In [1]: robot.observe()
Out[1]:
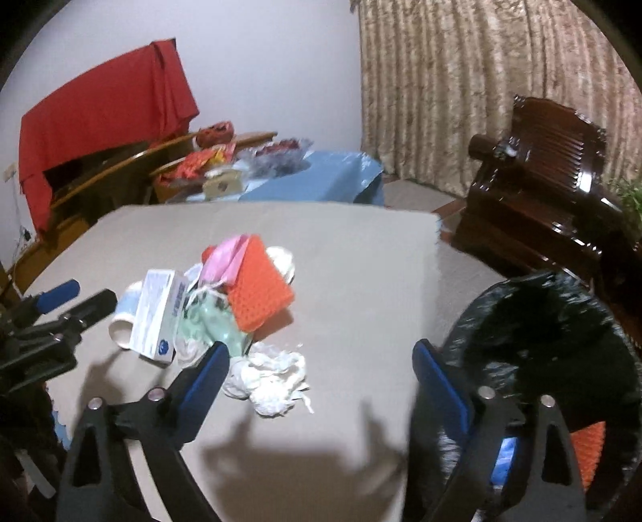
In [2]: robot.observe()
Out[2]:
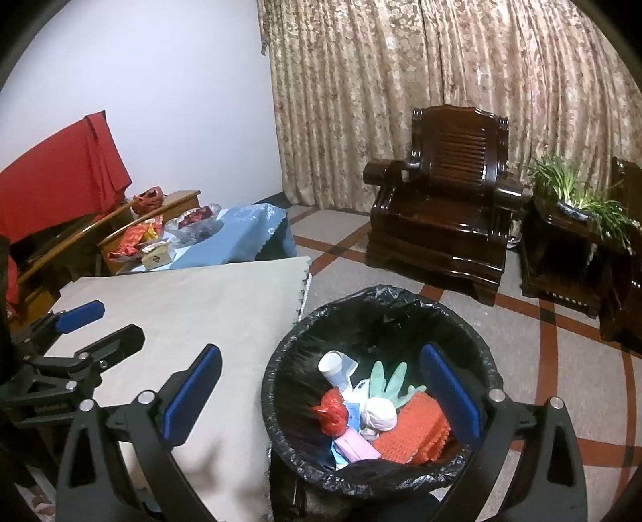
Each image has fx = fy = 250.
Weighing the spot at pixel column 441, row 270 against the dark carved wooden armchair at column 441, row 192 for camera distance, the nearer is the spot at pixel column 441, row 270.
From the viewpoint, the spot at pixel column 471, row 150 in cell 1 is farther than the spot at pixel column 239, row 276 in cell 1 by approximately 64.2 centimeters.
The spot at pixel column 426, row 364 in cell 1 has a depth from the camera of 9.2 centimeters.
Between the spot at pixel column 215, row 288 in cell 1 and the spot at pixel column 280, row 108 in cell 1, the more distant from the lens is the spot at pixel column 280, row 108 in cell 1.
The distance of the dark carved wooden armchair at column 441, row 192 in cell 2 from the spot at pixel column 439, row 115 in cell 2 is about 57.5 centimeters.
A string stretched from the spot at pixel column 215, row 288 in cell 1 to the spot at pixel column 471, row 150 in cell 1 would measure 121.9 centimeters.
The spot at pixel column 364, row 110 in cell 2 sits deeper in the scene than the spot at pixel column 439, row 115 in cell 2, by 47.5 centimeters.
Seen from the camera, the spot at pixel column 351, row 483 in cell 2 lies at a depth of 19.3 centimeters.
